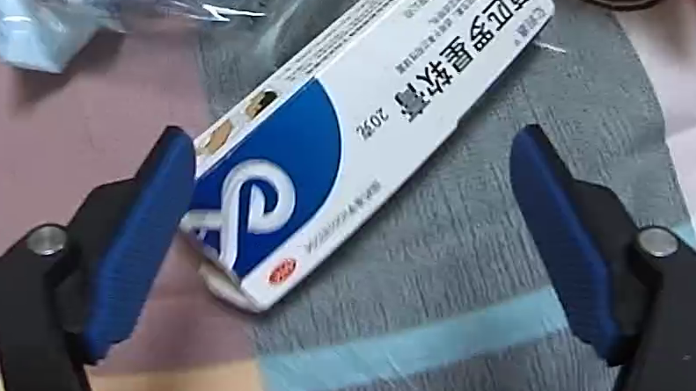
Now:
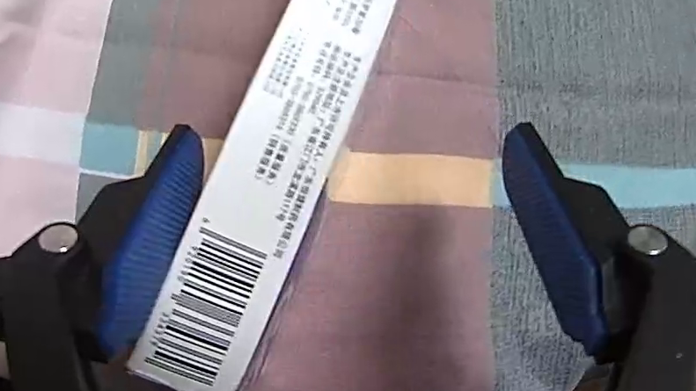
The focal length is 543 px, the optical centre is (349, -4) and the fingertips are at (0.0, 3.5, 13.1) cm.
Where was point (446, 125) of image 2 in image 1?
[201, 336]
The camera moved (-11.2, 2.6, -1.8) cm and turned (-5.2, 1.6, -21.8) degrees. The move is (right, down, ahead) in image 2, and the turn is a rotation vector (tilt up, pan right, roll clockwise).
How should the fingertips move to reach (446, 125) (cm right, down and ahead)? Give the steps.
Match in image 1: (201, 336)
Lens distortion: too large to triangulate
Depth by eye ≈ 16.0 cm
Right of the camera ≈ 3.0 cm
Down from the camera ≈ 3.9 cm
From the fingertips = (right, down, depth) − fingertips = (3.0, 3.9, 16.0) − (0.0, 3.5, 13.1) = (3.0, 0.4, 2.9) cm
Between the fingers? no
